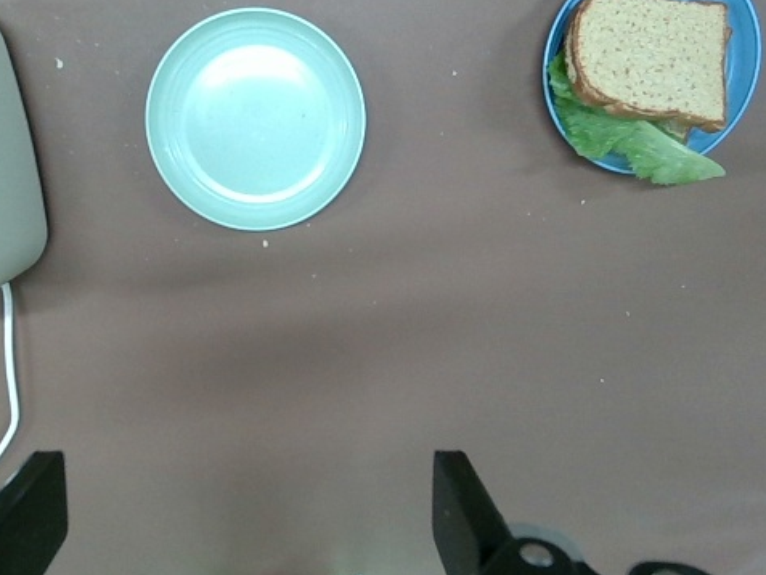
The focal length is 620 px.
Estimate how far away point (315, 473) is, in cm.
66.1
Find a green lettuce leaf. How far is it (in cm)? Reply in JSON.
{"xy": [659, 158], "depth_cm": 54.3}
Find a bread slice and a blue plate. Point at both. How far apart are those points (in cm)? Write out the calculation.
Bread slice: at (644, 53), depth ~ 53.0 cm
Blue plate: at (256, 101), depth ~ 57.6 cm
Difference in the image plane ~ 33.8 cm
Depth difference = 57.6 - 53.0 = 4.6 cm
Straight-line distance = sqrt(difference in the image plane**2 + depth difference**2) = sqrt(33.8**2 + 4.6**2) = 34.1 cm
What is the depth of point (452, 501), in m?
0.130
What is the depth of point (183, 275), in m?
0.614
